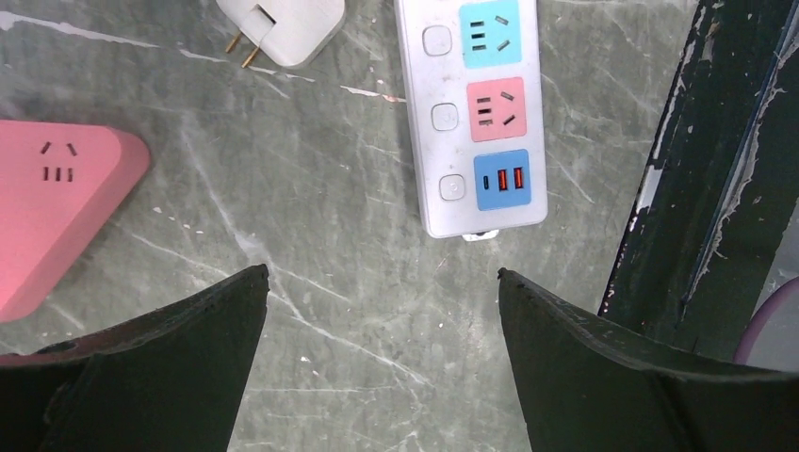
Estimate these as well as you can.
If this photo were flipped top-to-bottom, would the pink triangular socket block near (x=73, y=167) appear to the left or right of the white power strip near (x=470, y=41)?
left
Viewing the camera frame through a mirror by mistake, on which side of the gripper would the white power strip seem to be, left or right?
left
